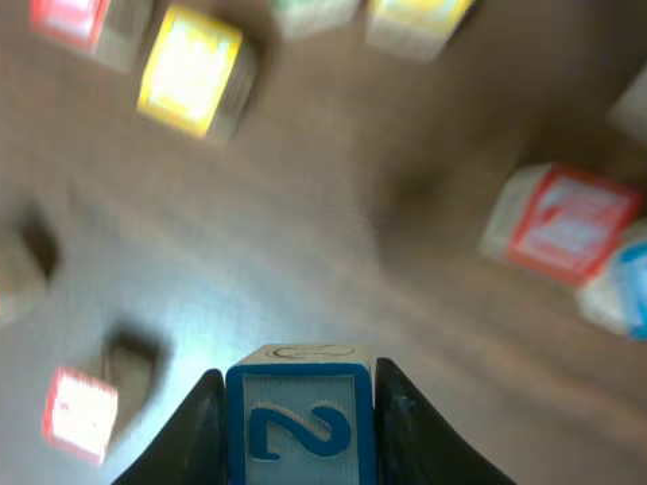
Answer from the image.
deeper object, the point at (372,43) vs the point at (547,253)	point at (372,43)
Euclidean the point at (208,262)–the point at (144,158) (inches)	2.1
camera-to-point at (372,247) distance (inches)	7.3
the point at (208,262) camera depth (inches)	7.6
range to the point at (126,465) (inches)	8.1
camera-to-point at (324,328) distance (inches)	7.6
range to the point at (144,158) (inches)	7.5
